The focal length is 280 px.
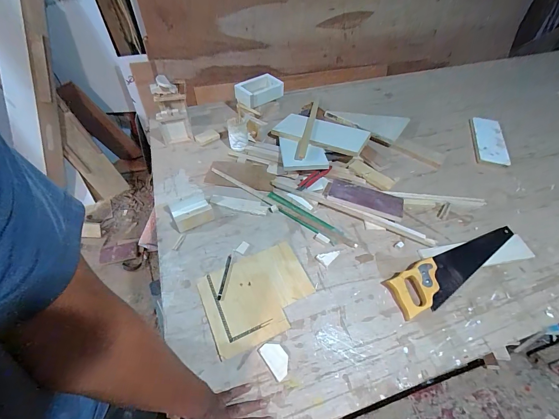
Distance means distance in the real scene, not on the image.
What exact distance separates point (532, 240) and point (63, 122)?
7.440 feet

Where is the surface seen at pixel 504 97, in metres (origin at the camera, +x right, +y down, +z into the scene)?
(0.989, -0.491, 1.224)

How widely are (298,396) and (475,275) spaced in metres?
0.526

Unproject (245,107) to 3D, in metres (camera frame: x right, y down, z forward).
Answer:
(-0.136, -0.412, 1.117)

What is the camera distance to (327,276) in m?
0.692

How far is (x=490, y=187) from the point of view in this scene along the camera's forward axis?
91.4 centimetres

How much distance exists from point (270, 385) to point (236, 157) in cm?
69.3

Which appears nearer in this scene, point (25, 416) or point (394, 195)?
point (25, 416)

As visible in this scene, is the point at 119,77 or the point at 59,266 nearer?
the point at 59,266

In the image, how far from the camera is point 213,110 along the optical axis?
1.157 meters

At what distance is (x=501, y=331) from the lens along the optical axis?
61.6cm

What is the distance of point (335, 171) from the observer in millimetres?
909

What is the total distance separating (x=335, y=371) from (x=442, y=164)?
77.3cm

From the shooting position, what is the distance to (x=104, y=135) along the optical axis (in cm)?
199.1

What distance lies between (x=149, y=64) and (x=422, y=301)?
186.1 centimetres

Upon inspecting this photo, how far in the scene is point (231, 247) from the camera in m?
0.743

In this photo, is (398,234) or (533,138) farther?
(533,138)

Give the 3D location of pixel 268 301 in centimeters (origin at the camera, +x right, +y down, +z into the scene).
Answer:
(-2.6, 21.6, 65.1)

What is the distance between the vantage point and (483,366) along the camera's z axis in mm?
1107

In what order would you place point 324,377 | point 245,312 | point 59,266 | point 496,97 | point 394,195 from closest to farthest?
point 59,266 → point 324,377 → point 245,312 → point 394,195 → point 496,97

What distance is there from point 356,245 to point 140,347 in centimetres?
57.9

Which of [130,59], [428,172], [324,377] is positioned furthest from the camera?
[130,59]

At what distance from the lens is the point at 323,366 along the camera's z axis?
1.867 ft
